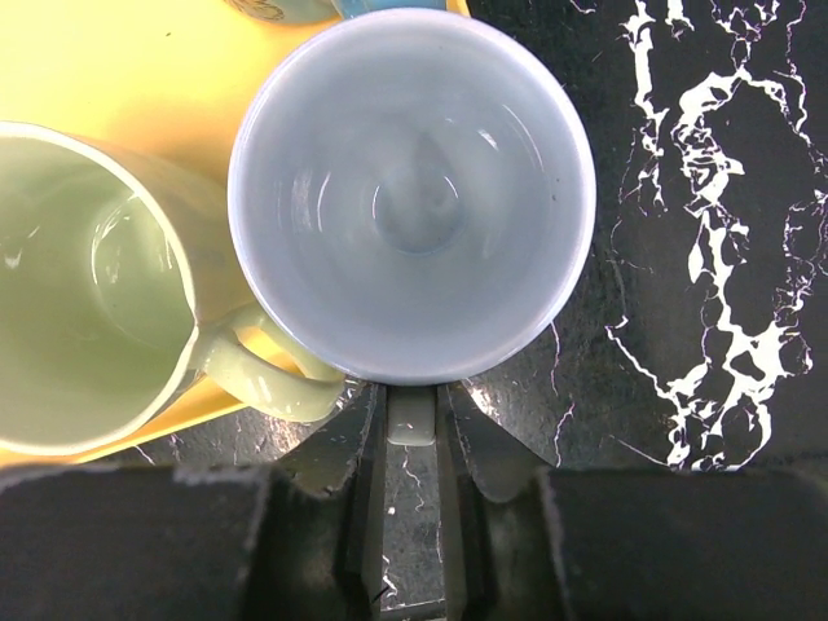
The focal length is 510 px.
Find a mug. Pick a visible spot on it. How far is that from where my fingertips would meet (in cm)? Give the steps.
Where the fingertips would meet: at (413, 382), depth ≈ 14.9 cm
Mug: at (412, 190), depth ≈ 16.9 cm
Ahead = object depth - fingertip depth = 16.9 - 14.9 = 2.0 cm
Right of the fingertips ≈ -0.1 cm
Down from the fingertips ≈ -6.1 cm
Distance = √(ahead² + right² + down²) = √(2.0² + (-0.1)² + (-6.1)²) = 6.4 cm
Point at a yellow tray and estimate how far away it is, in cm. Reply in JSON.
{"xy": [153, 76], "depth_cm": 20.2}
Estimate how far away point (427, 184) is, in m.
0.168
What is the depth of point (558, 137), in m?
0.115
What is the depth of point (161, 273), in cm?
21.2
